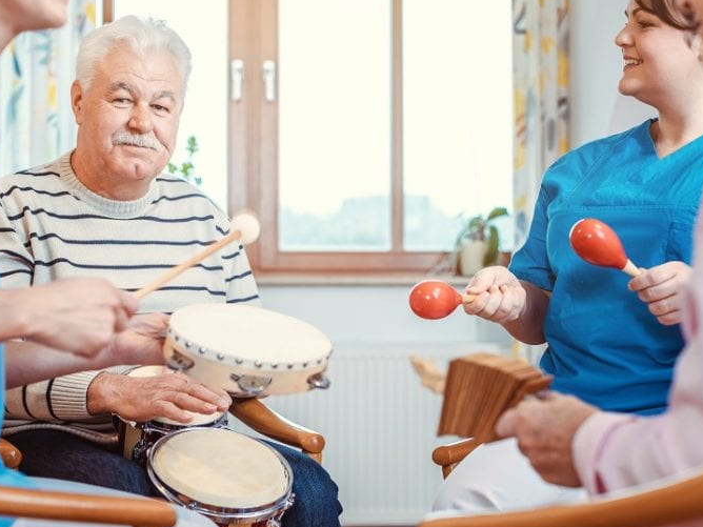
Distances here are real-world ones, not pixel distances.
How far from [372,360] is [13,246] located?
1917 mm

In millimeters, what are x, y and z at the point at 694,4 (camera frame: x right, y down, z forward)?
(378, -286, 1094)

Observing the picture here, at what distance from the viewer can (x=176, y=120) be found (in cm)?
220

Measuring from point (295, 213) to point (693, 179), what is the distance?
2474 millimetres

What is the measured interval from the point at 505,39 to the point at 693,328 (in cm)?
341

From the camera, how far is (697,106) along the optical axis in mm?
1800

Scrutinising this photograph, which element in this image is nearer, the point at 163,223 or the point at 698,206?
the point at 698,206

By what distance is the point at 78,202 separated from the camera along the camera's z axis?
2103 mm

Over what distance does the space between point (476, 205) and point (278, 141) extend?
33.7 inches

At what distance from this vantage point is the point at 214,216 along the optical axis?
2.27 metres

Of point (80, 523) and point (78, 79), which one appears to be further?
point (78, 79)

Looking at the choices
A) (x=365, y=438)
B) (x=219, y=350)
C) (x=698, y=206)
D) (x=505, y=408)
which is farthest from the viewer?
(x=365, y=438)

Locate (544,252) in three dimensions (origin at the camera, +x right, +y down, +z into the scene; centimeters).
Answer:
(40, -2, 205)

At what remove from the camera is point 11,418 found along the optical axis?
1.98 metres

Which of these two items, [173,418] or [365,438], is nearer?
[173,418]

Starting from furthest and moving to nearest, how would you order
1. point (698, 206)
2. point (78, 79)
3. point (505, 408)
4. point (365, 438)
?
1. point (365, 438)
2. point (78, 79)
3. point (698, 206)
4. point (505, 408)

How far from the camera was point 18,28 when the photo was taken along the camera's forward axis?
4.49ft

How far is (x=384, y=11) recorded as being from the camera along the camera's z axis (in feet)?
13.4

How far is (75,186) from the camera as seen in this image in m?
2.12

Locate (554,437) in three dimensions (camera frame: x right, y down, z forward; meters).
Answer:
(0.20, 0.17, 1.00)

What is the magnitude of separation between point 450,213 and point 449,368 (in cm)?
299

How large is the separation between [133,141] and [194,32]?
2.03 m

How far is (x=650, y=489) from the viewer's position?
881 mm
